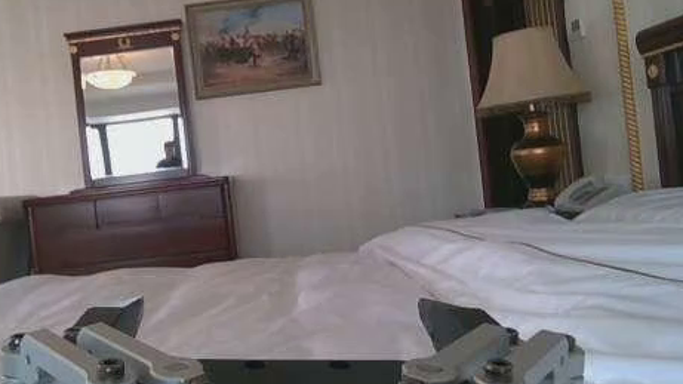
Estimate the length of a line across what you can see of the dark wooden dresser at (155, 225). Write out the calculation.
Physical size ~ 108.5 cm
Endpoints: (31, 241), (231, 216)
Size in the image = sqrt((231 - 31)**2 + (241 - 216)**2) = 202 px
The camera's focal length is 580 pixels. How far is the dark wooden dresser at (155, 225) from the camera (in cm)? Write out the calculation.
Distance = focal length * physical size / size in the image = 580 * 108.5 / 202 = 311.5 cm
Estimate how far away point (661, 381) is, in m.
0.467
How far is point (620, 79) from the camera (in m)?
2.050
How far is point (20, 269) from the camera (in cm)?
324.0
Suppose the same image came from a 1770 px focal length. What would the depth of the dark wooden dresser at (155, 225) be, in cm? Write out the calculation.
Distance = focal length * physical size / size in the image = 1770 * 108.5 / 202 = 950.7 cm
